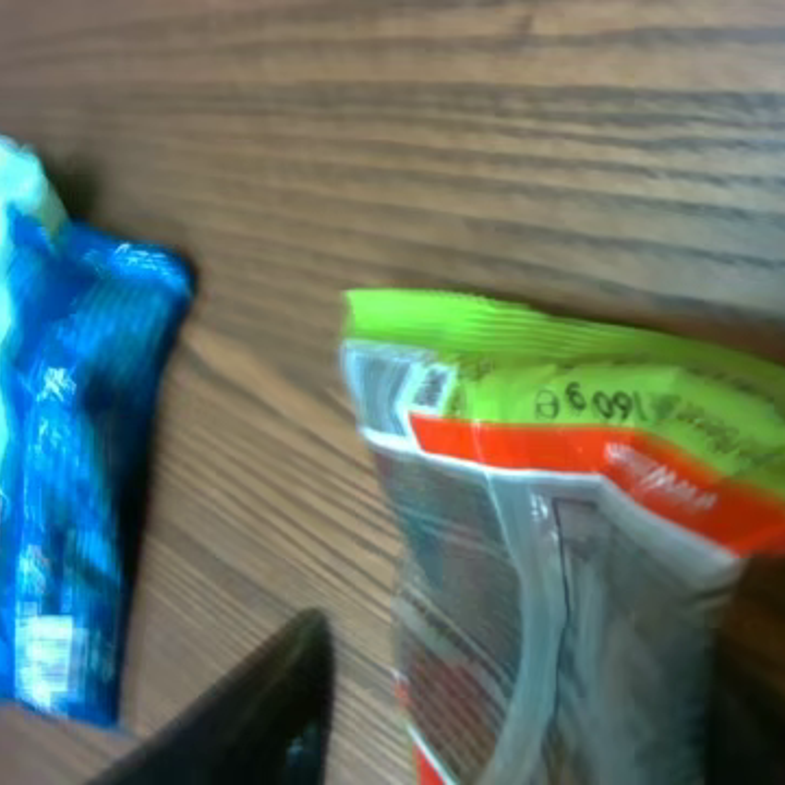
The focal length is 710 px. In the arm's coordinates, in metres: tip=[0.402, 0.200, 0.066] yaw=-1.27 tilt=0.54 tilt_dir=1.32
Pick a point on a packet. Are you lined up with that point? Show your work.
Packet: pixel (605, 502)
Spot straight below the gripper: (639, 497)
Offset right in the picture ~ 0.005 m, after correcting for the viewing angle (in raw pixels, the point is left of the landing spot)
Offset up in the picture ~ 0.011 m
Picture right, in the arm's axes = (cos(yaw), sin(yaw)) = (cos(-1.27), sin(-1.27)) = (0.296, -0.955)
Picture up, in the arm's axes = (-sin(yaw), cos(yaw)) = (0.955, 0.296)
Move = offset right * picture right + offset up * picture up = 0.005 * (0.296, -0.955) + 0.011 * (0.955, 0.296) = (0.012, -0.002) m
New position = tip + move = (0.402, 0.200) + (0.012, -0.002) = (0.414, 0.198) m
Distance to move = sqrt(0.012**2 + (-0.002)**2) = 0.012 m
Lined up (within 0.02 m)? 0.012 < 0.02, so yes
